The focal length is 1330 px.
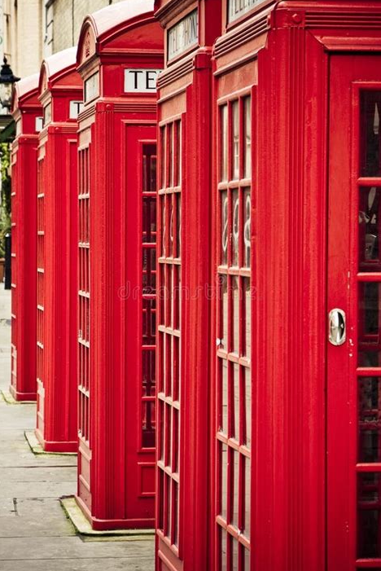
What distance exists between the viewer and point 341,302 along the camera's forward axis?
4504mm

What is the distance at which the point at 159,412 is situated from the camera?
6.49 meters

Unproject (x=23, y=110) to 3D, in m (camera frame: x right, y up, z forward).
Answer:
(-1.77, 1.85, 14.06)

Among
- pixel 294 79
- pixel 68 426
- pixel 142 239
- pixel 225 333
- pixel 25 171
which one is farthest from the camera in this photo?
pixel 25 171

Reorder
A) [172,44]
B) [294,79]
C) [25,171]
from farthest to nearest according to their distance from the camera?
[25,171]
[172,44]
[294,79]

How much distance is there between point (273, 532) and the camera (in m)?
4.52

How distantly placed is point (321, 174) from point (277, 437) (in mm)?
892

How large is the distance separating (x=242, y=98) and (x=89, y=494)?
438cm

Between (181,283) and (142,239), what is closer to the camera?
(181,283)

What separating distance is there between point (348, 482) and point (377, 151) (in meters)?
1.13

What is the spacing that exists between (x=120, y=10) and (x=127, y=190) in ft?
3.72

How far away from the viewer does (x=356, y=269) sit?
4.52 m

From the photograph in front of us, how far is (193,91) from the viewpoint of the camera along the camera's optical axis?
5.59 m

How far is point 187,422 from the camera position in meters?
5.71

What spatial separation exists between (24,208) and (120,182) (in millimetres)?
6254

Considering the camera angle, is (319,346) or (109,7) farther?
(109,7)

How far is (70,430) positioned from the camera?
11.4 m

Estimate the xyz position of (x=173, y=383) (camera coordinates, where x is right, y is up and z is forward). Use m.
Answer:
(-0.08, -0.45, 6.12)

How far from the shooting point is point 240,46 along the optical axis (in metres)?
4.91

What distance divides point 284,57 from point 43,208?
7.66 m

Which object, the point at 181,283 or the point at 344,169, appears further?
the point at 181,283

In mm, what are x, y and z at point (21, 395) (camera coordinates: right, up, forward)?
(-1880, -1223, 14827)

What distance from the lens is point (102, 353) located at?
8.37 m
